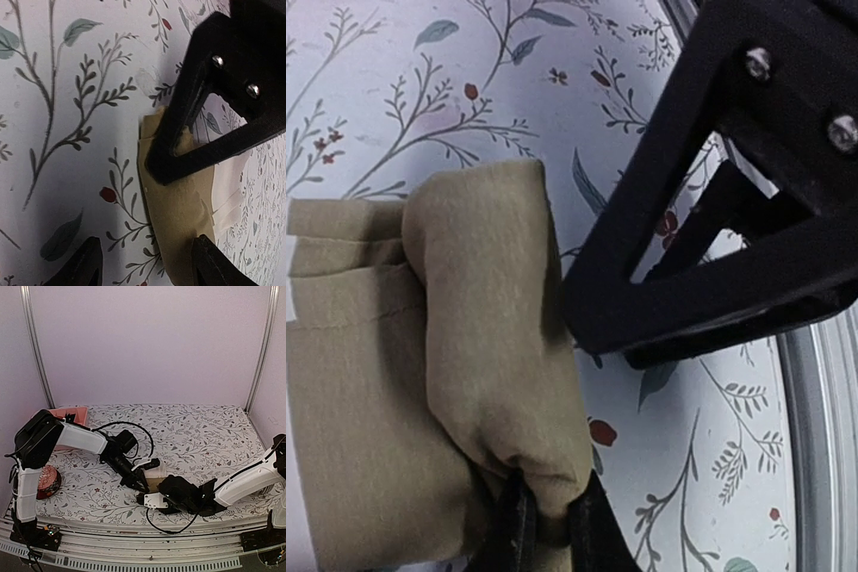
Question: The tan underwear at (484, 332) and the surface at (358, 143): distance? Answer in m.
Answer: about 0.075 meters

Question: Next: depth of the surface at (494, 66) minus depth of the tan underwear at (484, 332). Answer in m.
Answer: about 0.063 meters

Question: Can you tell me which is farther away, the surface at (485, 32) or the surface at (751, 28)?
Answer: the surface at (485, 32)

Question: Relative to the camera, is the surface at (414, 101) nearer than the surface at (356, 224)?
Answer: no

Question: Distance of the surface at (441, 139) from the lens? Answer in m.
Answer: about 0.121 meters

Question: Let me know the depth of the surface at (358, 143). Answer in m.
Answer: about 0.106 meters

